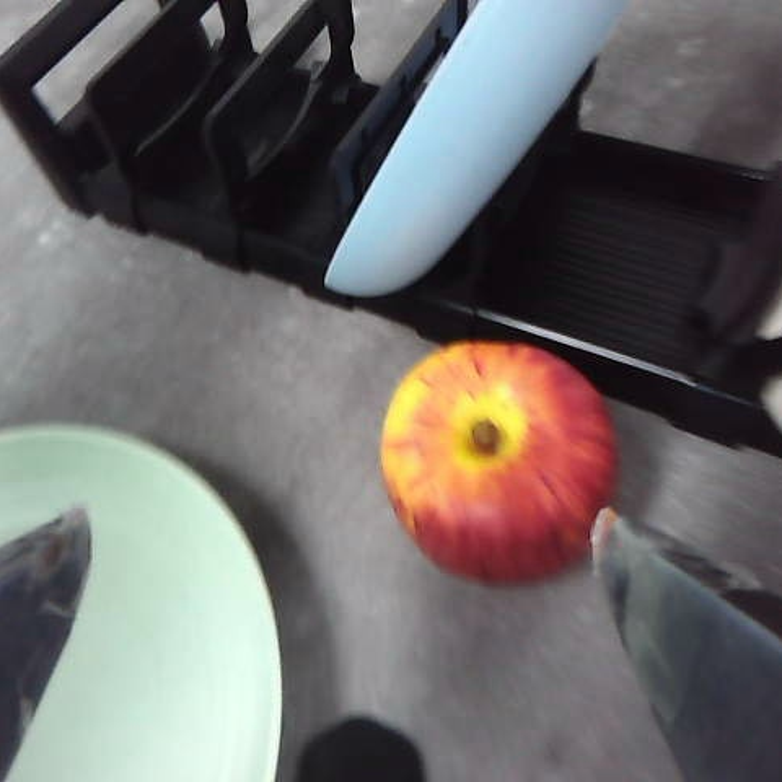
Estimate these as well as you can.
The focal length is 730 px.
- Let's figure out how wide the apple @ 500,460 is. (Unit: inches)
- 2.5 in
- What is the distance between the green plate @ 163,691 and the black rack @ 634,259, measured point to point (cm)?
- 23.7 cm
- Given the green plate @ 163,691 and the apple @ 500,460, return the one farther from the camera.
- The green plate
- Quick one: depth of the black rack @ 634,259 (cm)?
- 29.5 cm
